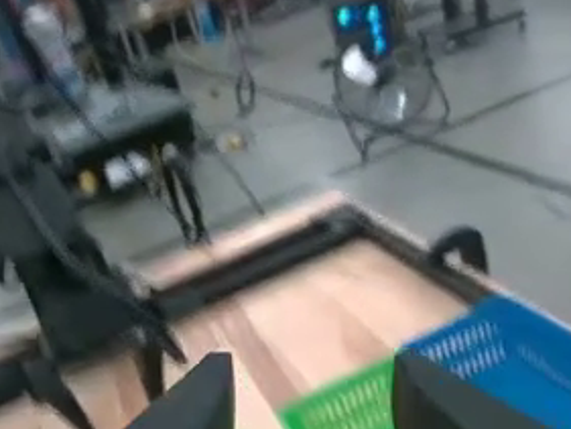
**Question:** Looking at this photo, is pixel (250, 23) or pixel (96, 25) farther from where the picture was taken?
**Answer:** Pixel (250, 23).

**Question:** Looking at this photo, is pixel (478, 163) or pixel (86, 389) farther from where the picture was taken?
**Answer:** Pixel (478, 163).

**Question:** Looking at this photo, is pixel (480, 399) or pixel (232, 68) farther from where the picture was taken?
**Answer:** Pixel (232, 68).

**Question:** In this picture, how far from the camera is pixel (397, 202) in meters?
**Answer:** 2.94 m.

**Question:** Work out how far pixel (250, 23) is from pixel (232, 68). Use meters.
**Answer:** 0.33 m.

